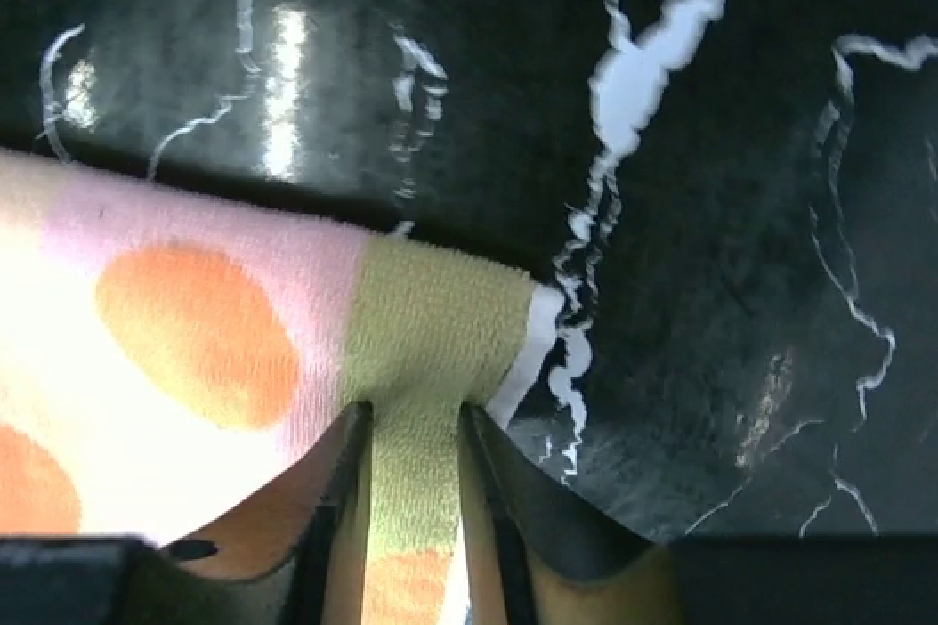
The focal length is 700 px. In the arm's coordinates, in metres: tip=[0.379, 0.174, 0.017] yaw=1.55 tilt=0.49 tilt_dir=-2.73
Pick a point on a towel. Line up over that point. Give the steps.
Towel: pixel (88, 351)
Spot straight below the gripper: (413, 418)
Offset right in the image: about -0.073 m
Offset up in the image: about 0.010 m
Image right, in the arm's axes = (cos(yaw), sin(yaw)) = (cos(1.55), sin(1.55)) = (0.021, 1.000)
Image up, in the arm's axes = (-sin(yaw), cos(yaw)) = (-1.000, 0.021)
Move = offset right * image right + offset up * image up = -0.073 * (0.021, 1.000) + 0.010 * (-1.000, 0.021) = (-0.012, -0.073) m
Goal = tip + move = (0.379, 0.174) + (-0.012, -0.073) = (0.367, 0.101) m
Length of the move = sqrt((-0.012)^2 + (-0.073)^2) = 0.074 m
Lined up to begin with (within 0.02 m)? 0.074 >= 0.02, so no
